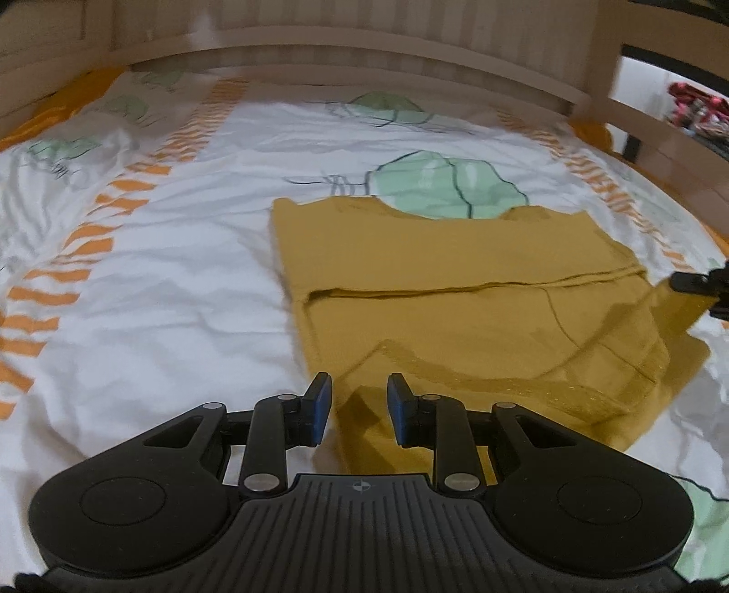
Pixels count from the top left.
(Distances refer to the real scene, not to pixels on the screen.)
what is distance between point (368, 78) and point (455, 171)
Roughly is fine.
=> 28 inches.
Could you figure out which of point (601, 338) and point (455, 171) is farther away?
=> Point (455, 171).
Please tell me the depth of point (647, 239) as seen from the camera. Roughly is fine.
=> 16 inches.
How far is point (356, 213) from me, looking through this camera? Roughly is fine.
=> 12 inches.
Say the depth of point (533, 289). Roughly is fine.
=> 10 inches.
Say how far point (492, 164) is from point (647, 239). Roughly is fine.
=> 12 inches.
Which is closest to the camera between point (492, 164) and point (368, 78)?
=> Point (492, 164).
Between point (356, 213) and point (533, 289), how far is it? Roughly is fine.
=> 7 inches.
